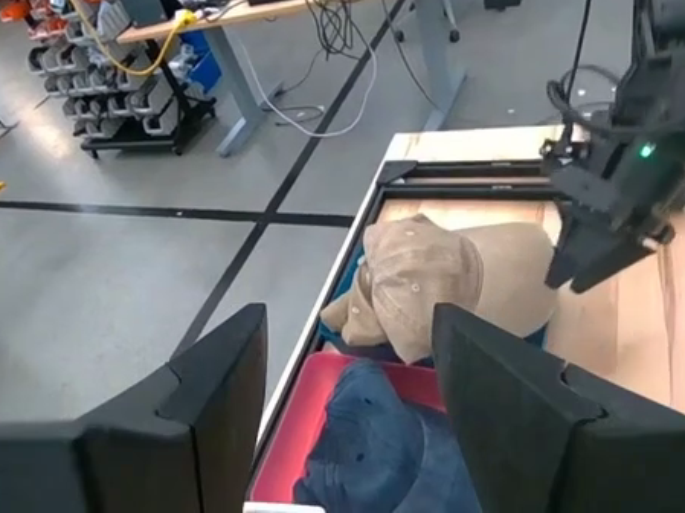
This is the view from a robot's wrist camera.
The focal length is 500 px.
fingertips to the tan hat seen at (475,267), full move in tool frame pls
Right: 16.5 cm, down: 14.7 cm, forward: 38.4 cm
